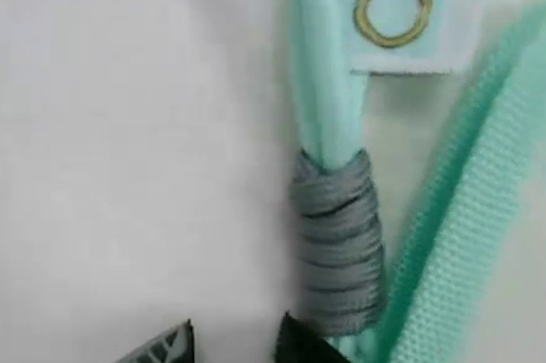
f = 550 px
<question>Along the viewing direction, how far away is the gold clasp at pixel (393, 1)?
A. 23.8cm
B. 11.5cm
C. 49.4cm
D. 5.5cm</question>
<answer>B. 11.5cm</answer>
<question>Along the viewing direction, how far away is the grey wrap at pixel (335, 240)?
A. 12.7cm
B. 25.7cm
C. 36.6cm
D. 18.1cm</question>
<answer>A. 12.7cm</answer>
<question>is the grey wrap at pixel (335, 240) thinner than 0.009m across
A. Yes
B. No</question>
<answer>B. No</answer>
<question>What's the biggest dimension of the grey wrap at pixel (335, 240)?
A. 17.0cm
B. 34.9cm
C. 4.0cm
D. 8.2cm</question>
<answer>C. 4.0cm</answer>
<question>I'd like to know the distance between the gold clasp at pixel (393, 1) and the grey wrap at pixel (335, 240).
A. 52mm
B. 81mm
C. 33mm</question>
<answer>A. 52mm</answer>
